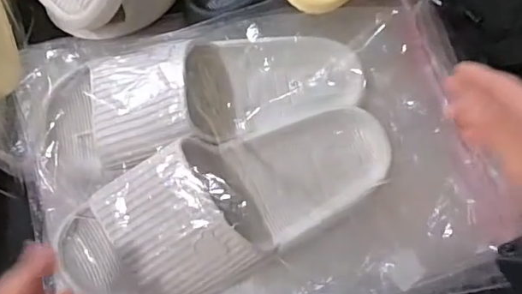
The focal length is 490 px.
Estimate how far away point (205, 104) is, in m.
0.366
